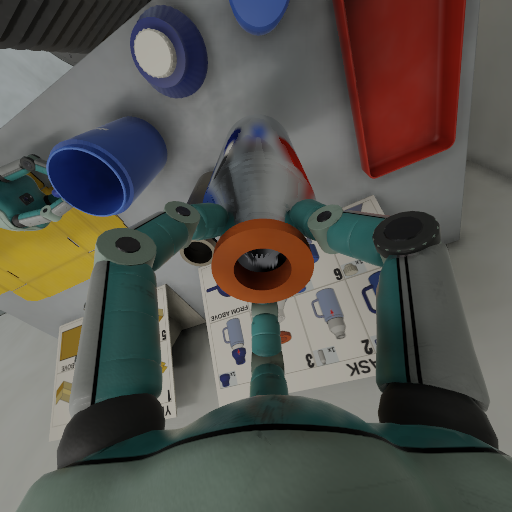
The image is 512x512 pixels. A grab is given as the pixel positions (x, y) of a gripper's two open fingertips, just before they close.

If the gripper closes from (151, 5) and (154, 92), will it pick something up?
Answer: Yes

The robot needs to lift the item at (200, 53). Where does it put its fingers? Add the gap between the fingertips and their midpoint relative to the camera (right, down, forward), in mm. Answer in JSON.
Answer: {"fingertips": [[156, 3], [168, 99]], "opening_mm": 86, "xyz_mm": [-112, -242, 278]}

